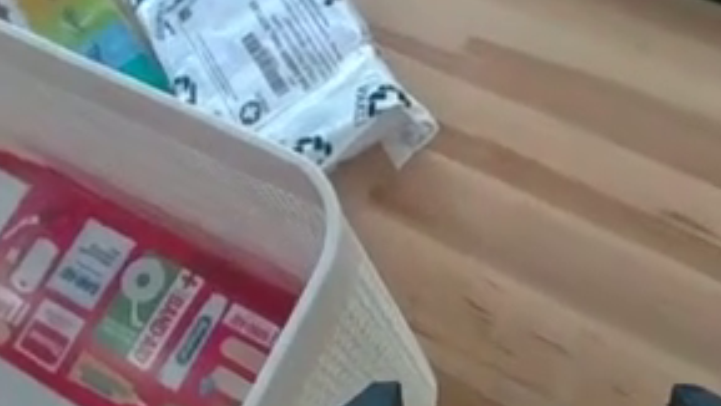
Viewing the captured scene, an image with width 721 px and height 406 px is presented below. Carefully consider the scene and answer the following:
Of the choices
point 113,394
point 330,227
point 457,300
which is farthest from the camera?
point 457,300

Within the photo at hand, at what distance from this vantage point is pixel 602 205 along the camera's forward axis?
1.265 ft

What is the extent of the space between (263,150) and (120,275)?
16.8cm

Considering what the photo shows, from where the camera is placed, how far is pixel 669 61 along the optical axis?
1.321 ft

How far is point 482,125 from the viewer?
1.387 ft

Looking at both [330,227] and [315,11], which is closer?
[330,227]

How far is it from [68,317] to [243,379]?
82 mm

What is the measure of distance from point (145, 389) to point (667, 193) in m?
0.248

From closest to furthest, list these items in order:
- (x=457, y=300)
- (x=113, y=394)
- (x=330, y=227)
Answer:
1. (x=330, y=227)
2. (x=113, y=394)
3. (x=457, y=300)

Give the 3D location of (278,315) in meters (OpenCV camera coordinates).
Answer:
(-0.031, 0.044, 0.319)

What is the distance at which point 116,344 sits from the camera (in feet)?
1.096

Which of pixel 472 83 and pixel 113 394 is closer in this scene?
pixel 113 394

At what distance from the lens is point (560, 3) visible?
1.430 feet

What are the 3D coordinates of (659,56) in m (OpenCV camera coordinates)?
(0.153, -0.075, 0.406)

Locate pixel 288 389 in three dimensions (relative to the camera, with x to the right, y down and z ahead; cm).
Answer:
(-1.6, 4.3, 18.9)

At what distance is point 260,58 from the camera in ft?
1.422

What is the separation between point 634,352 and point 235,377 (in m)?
0.176

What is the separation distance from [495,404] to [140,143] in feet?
0.650

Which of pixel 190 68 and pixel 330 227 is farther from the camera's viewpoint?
pixel 190 68

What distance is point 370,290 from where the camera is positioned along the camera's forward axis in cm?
22.0

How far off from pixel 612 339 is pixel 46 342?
242mm

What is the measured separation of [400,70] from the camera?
45.3 cm

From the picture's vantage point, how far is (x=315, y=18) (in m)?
0.428
